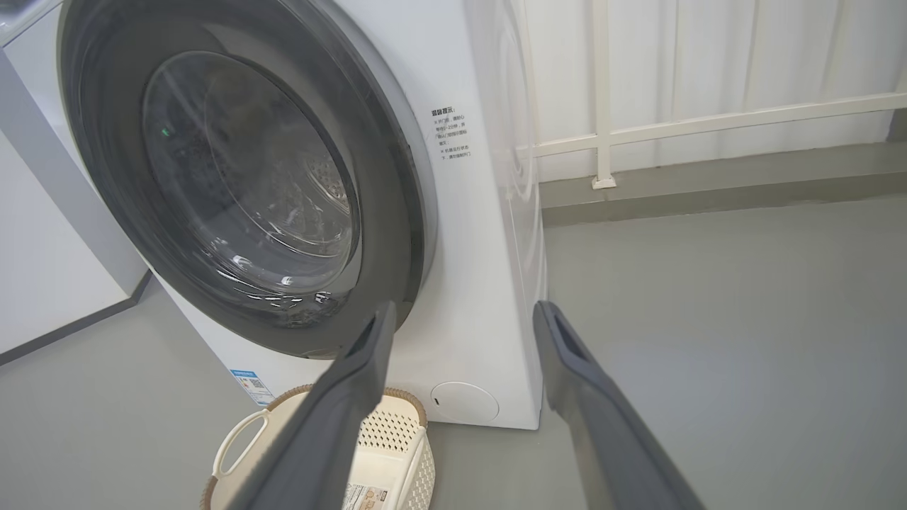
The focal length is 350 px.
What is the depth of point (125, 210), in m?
0.432
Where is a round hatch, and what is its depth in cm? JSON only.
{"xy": [464, 401], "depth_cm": 50.3}
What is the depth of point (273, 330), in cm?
47.1
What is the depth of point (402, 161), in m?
0.293
